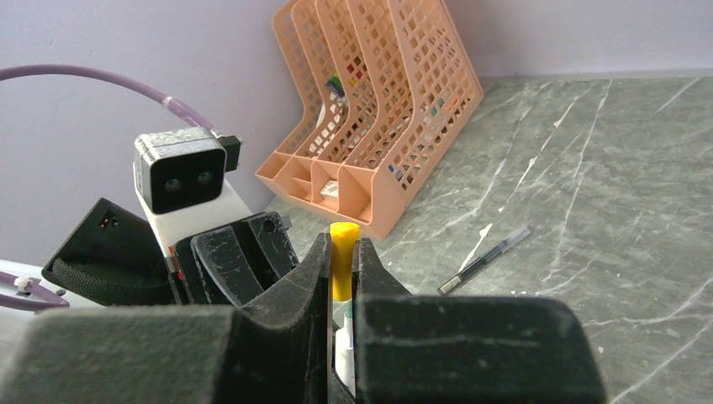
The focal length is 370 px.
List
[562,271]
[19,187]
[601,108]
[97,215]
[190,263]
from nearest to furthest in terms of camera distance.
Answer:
[190,263], [97,215], [562,271], [601,108], [19,187]

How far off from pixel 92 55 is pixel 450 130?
60.4cm

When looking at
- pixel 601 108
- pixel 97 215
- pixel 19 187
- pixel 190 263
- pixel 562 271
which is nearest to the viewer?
pixel 190 263

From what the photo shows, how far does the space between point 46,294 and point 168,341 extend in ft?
1.12

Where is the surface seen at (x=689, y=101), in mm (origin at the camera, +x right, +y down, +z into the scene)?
(380, -115, 420)

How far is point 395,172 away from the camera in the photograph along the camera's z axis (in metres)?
0.54

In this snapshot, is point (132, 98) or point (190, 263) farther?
point (132, 98)

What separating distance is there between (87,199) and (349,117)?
48.6 centimetres

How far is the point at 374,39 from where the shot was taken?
577 millimetres

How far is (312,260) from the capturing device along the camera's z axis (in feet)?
0.38

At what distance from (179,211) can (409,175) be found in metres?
0.40

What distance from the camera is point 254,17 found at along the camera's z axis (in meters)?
0.73

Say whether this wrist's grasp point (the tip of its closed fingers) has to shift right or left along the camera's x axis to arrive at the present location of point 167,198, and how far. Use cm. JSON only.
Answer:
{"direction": "left", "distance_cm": 10.2}

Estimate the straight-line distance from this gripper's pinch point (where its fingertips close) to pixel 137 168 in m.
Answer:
0.13

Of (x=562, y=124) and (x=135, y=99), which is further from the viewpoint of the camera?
(x=135, y=99)

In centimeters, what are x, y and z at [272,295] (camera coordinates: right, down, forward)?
(-2.2, 2.3, 8.9)

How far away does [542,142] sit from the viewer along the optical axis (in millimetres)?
502

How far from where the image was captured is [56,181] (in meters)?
0.61

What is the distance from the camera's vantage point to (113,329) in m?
0.03

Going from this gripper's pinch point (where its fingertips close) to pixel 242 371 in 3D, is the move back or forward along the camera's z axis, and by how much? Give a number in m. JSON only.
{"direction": "back", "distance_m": 0.104}

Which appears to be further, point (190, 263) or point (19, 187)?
point (19, 187)

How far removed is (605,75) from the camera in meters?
0.53

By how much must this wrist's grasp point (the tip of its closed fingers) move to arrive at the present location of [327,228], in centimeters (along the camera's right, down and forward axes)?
(-5.7, 3.1, 49.4)

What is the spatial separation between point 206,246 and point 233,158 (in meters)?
0.06

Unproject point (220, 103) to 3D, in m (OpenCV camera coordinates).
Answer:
(-0.287, -0.194, 0.733)

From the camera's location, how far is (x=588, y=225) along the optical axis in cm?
39.2

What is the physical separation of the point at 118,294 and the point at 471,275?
348 mm
